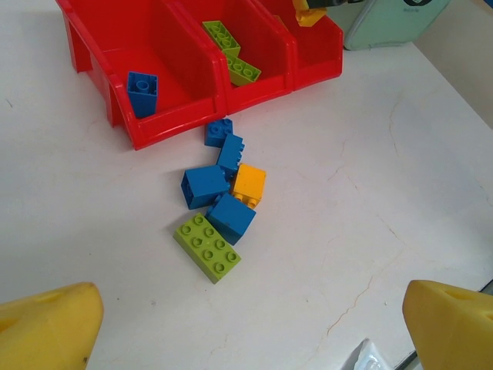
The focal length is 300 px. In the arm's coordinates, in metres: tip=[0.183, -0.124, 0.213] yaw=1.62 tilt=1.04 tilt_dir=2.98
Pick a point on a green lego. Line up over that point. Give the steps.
Green lego: at (209, 250)
Where the gripper would land: (173, 345)
Gap right in the image ≈ 0.022 m
Gap up in the image ≈ 0.078 m
Image right, in the arm's axes = (cos(yaw), sin(yaw)) = (cos(1.62), sin(1.62)) = (-0.049, 0.999)
Image up, in the arm's axes = (-sin(yaw), cos(yaw)) = (-0.999, -0.049)
Move = gap right · image right + gap up · image up = 0.022 · (-0.049, 0.999) + 0.078 · (-0.999, -0.049) = (-0.079, 0.018) m
Target = tip + move = (0.183, -0.124) + (-0.079, 0.018) = (0.104, -0.106) m
Length of the move = √((-0.079)² + 0.018²) = 0.081 m
Lined up before moving (within 0.02 m)? 0.081 ≥ 0.02, so no
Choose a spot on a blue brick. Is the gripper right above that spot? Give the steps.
Blue brick: at (229, 216)
Where the gripper would land: (173, 345)
Gap right in the image ≈ 0.038 m
Gap up in the image ≈ 0.112 m
Image right, in the arm's axes = (cos(yaw), sin(yaw)) = (cos(1.62), sin(1.62)) = (-0.049, 0.999)
Image up, in the arm's axes = (-sin(yaw), cos(yaw)) = (-0.999, -0.049)
Move = gap right · image right + gap up · image up = 0.038 · (-0.049, 0.999) + 0.112 · (-0.999, -0.049) = (-0.114, 0.032) m
Target = tip + move = (0.183, -0.124) + (-0.114, 0.032) = (0.069, -0.092) m
Length of the move = √((-0.114)² + 0.032²) = 0.118 m
Lined up (within 0.02 m)? 0.118 ≥ 0.02, so no
